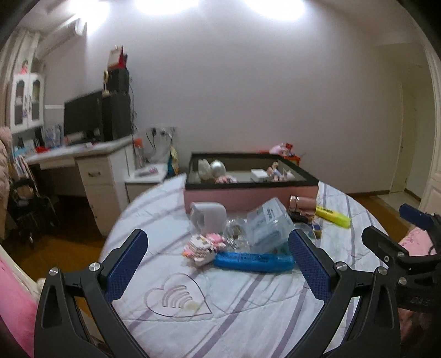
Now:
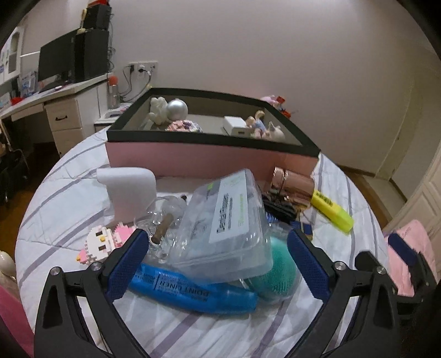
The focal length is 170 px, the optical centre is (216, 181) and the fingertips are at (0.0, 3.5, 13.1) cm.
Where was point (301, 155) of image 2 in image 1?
[307, 186]
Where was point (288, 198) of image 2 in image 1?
[301, 213]
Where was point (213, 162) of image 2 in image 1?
[253, 198]
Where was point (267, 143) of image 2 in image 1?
[283, 183]
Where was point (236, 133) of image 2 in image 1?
[261, 181]
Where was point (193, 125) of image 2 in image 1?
[232, 179]
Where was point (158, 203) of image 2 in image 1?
[228, 222]
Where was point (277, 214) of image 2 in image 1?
[297, 221]
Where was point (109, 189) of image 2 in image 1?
[201, 215]
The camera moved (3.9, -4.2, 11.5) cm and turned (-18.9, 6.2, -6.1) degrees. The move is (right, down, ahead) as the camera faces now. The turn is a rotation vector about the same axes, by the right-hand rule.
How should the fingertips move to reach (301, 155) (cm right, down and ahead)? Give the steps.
In image 1: (307, 186)
Lens distortion: too large to triangulate
Depth: about 19.9 cm
Right of the camera: about 11.0 cm
Down from the camera: about -3.4 cm
Offset = (right, down, depth) - fingertips = (11.0, -3.4, 19.9) - (0.0, 3.5, 13.1) = (11.0, -6.9, 6.8) cm
Between the fingers? no
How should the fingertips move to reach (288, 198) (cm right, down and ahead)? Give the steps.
In image 1: (301, 213)
Lens distortion: too large to triangulate
Depth: about 17.2 cm
Right of the camera: about 7.8 cm
Down from the camera: about 1.9 cm
Offset = (right, down, depth) - fingertips = (7.8, 1.9, 17.2) - (0.0, 3.5, 13.1) = (7.8, -1.6, 4.1) cm
Between the fingers? no
